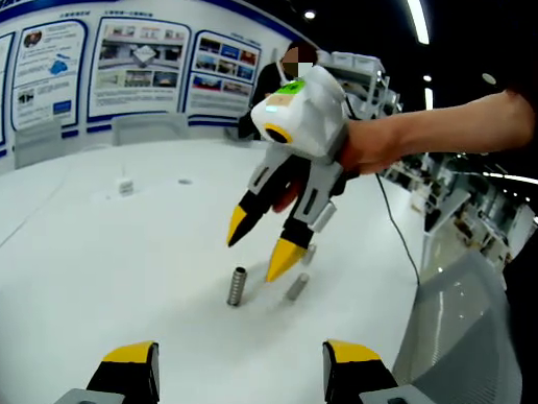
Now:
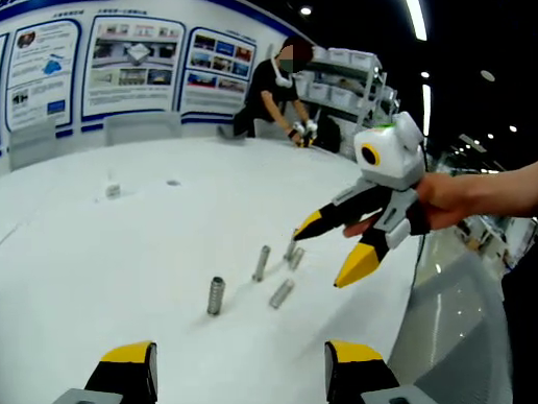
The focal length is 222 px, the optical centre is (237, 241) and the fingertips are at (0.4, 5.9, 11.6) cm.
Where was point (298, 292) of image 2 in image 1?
[312, 286]
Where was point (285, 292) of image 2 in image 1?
[300, 286]
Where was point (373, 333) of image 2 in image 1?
[383, 327]
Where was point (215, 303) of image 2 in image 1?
[236, 293]
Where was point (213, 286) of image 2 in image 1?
[235, 276]
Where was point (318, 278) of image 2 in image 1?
[329, 273]
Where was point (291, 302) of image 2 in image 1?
[306, 296]
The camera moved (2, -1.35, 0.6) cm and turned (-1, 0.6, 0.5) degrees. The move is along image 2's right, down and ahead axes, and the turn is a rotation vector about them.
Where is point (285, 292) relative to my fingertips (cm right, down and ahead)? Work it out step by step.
Same point in image 1: (300, 286)
Lens distortion: too large to triangulate
Depth by eye ≈ 30.0 cm
Right of the camera ≈ 6.7 cm
Down from the camera ≈ 7.2 cm
Offset = (right, down, depth) - fingertips = (6.7, 7.2, 30.0) - (0.4, 5.9, 11.6) = (6.3, 1.3, 18.4) cm
Between the fingers? no
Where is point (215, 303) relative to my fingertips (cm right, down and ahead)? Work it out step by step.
Same point in image 1: (236, 293)
Lens distortion: small
Corrected for the turn = (236, 293) rotated by (1, -0.6, -0.5) degrees = (234, 289)
Shift in x = 234 - 215 = 19 px
Pixels from centre = 234 - 237 = -3 px
Depth = (focal length · move right - pixels from centre · move ahead) / shift = (222 · 2 - (-3) · 0.6) / 19 = (444 - (-1.8)) / 19 = 445.8 / 19 = 23.5 cm
Right of the camera ≈ -2.4 cm
Down from the camera ≈ 6.8 cm
Offset = (right, down, depth) - fingertips = (-2.4, 6.8, 23.5) - (0.4, 5.9, 11.6) = (-2.8, 0.9, 11.9) cm
Between the fingers? no
